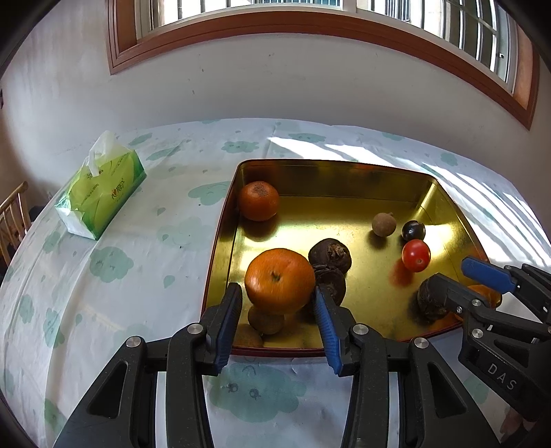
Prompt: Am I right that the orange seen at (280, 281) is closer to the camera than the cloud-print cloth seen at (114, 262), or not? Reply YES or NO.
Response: YES

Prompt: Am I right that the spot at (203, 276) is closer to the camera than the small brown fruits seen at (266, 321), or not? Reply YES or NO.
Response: NO

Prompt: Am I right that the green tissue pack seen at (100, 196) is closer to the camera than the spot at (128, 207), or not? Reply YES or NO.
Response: YES

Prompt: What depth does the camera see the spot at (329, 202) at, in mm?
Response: 236 mm

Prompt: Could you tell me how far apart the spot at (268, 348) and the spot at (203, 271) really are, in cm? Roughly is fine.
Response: 10 cm

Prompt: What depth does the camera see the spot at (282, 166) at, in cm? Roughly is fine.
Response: 21 cm

